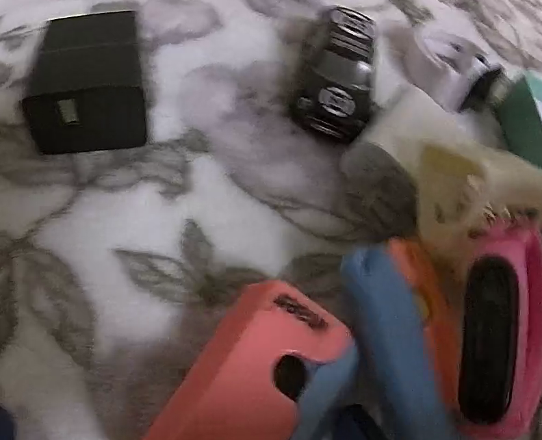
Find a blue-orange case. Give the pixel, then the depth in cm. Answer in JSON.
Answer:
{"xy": [400, 342], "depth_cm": 10.8}

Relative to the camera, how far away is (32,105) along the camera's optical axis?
0.376 feet

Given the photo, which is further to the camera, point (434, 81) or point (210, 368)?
point (434, 81)

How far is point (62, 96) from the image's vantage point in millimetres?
116

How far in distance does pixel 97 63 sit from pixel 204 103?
0.156ft

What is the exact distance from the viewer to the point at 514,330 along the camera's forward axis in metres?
0.10

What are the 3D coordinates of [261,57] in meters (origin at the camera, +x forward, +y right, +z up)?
(0.180, -0.001, 0.073)

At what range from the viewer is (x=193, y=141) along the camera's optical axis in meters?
0.15

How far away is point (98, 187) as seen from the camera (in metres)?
0.13

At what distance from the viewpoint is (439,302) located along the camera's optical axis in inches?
4.46

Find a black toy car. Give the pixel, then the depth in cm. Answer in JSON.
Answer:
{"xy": [334, 75], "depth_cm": 16.0}

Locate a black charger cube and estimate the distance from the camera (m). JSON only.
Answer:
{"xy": [89, 82], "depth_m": 0.118}

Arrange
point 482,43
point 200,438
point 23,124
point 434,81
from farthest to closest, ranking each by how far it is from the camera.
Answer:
point 482,43
point 434,81
point 23,124
point 200,438

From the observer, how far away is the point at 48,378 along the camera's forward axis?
0.335ft

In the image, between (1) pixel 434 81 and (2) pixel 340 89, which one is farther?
(1) pixel 434 81

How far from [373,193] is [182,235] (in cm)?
7.2

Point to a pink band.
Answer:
(504, 330)

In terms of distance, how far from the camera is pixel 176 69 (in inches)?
6.51

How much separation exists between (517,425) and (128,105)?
5.91 inches

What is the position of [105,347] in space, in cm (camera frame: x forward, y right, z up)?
(11.1, -4.7, -3.7)

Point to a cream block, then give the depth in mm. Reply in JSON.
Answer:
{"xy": [445, 159], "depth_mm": 122}

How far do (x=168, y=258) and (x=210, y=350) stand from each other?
0.04 meters
